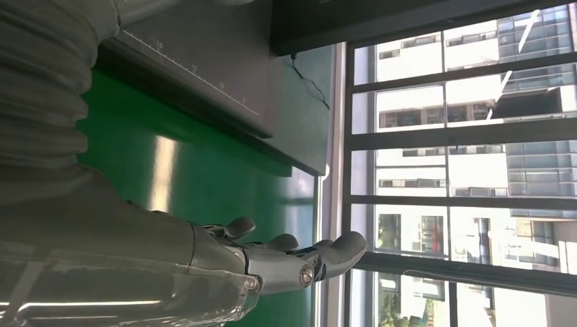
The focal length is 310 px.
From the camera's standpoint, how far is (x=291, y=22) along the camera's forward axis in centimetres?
27.4

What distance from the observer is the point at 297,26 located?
272 mm
